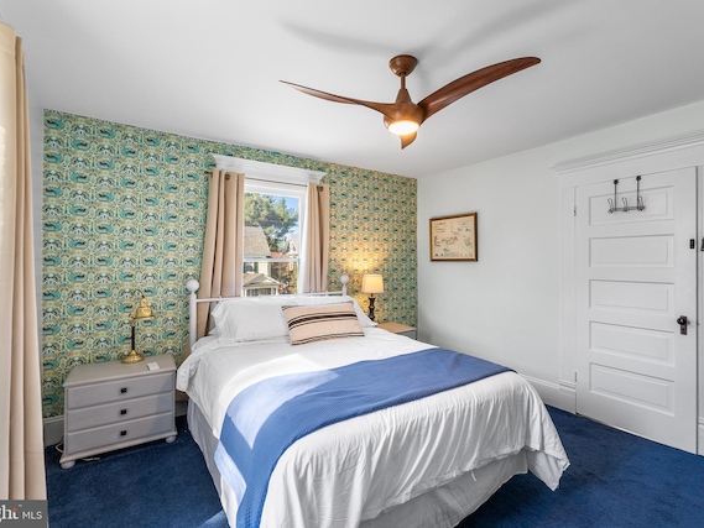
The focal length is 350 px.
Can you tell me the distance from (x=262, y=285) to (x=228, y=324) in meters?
0.78

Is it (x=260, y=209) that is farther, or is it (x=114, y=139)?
(x=260, y=209)

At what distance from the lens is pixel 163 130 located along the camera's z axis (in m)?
3.03

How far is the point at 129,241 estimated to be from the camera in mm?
2910

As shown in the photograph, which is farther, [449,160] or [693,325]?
[449,160]

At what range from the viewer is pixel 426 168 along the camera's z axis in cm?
418

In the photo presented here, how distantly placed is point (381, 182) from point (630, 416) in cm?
334

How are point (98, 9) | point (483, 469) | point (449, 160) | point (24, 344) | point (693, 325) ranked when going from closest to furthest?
point (24, 344)
point (98, 9)
point (483, 469)
point (693, 325)
point (449, 160)

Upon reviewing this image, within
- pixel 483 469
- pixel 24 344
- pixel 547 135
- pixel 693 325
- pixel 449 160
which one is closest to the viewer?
pixel 24 344

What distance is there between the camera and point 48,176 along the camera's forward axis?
263 cm

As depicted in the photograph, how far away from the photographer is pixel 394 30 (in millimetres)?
1706

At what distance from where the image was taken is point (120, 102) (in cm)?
249

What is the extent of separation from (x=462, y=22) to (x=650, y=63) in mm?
1228

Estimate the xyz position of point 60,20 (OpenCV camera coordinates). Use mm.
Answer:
(-1376, -1151, 1682)

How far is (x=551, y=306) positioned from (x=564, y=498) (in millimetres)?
1759

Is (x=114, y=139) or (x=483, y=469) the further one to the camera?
(x=114, y=139)

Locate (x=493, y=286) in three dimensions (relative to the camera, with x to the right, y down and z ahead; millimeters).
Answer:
(1552, 243, 3826)

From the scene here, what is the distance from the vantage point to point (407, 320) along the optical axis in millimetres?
4609

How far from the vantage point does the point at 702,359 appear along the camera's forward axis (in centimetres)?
247

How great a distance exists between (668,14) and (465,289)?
9.56 feet

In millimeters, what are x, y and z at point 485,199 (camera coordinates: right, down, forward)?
(1488, -716, 3873)

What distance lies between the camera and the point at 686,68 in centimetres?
203

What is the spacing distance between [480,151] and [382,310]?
2.14 meters
